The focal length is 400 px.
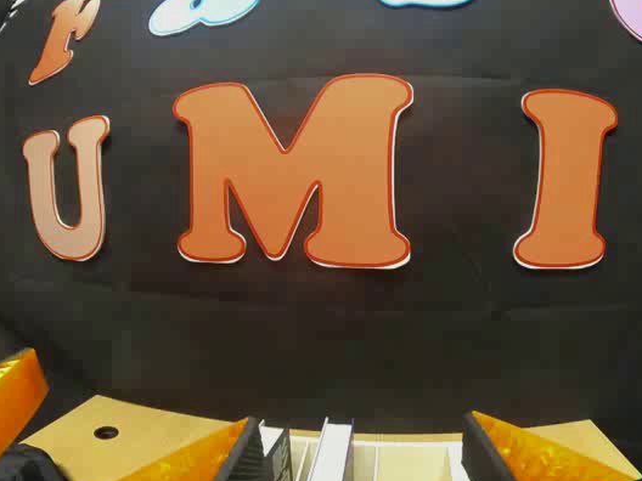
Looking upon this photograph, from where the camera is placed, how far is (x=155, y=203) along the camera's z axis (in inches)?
23.92

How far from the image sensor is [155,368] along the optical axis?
69.3 centimetres

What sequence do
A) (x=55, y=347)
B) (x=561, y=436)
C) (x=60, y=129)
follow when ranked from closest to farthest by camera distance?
1. (x=561, y=436)
2. (x=60, y=129)
3. (x=55, y=347)

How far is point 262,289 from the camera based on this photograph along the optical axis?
0.596 meters

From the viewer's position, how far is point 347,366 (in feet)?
1.965

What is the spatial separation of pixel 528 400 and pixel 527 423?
6.7 cm

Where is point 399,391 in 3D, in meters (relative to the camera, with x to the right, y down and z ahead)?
(0.128, 0.286, 0.595)

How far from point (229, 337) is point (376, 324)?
0.829 feet

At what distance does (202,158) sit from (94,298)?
0.401 meters

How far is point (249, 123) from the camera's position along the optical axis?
545 millimetres

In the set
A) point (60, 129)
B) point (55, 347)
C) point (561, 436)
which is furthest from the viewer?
point (55, 347)

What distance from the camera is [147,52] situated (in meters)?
0.578

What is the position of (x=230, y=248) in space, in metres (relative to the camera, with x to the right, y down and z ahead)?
(-0.140, 0.013, 0.589)

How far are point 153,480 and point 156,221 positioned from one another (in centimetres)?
58.3

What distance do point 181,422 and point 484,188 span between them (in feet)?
2.480

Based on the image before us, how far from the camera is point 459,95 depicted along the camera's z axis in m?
0.488

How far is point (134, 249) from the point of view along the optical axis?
2.084ft

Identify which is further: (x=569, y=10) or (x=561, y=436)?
(x=561, y=436)

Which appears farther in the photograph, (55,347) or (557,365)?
(55,347)

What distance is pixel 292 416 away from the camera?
0.659 m

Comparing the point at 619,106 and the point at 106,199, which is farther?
the point at 106,199

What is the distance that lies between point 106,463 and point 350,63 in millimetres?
853

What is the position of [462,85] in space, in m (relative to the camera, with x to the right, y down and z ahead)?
(0.195, -0.252, 0.486)
